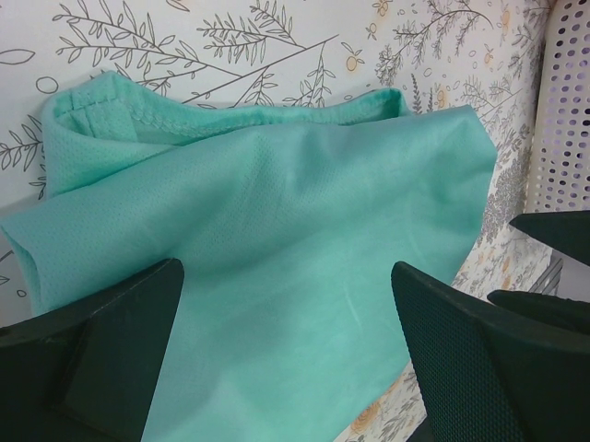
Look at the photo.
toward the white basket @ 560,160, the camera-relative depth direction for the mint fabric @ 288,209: farther
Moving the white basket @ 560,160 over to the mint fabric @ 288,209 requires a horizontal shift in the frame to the left.
